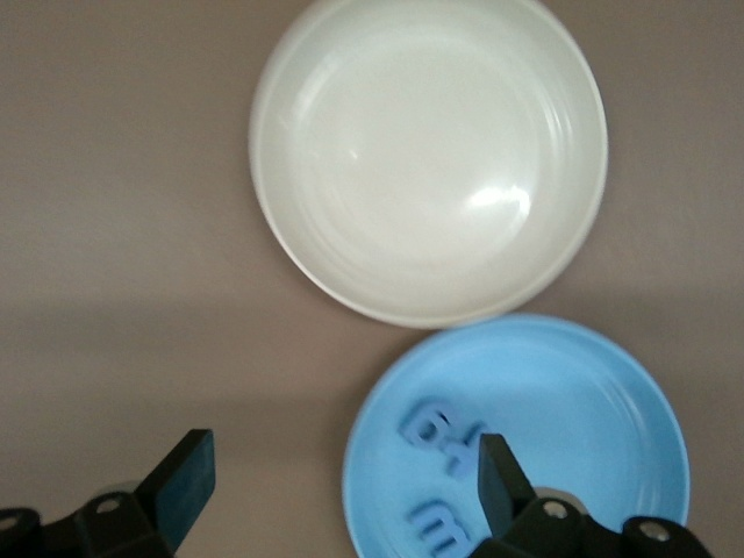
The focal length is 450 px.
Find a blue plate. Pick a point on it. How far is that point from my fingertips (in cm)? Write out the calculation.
Where the fingertips would meet: pixel (347, 454), depth ≈ 16.4 cm
Blue plate: pixel (587, 423), depth ≈ 26.8 cm
Ahead = object depth − fingertip depth = 26.8 − 16.4 = 10.4 cm
Right of the fingertips ≈ 13.7 cm
Down from the fingertips ≈ 2.1 cm
Distance = √(ahead² + right² + down²) = √(10.4² + 13.7² + 2.1²) = 17.3 cm
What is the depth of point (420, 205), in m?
0.27
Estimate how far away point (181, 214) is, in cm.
27.4
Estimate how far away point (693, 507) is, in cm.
27.7
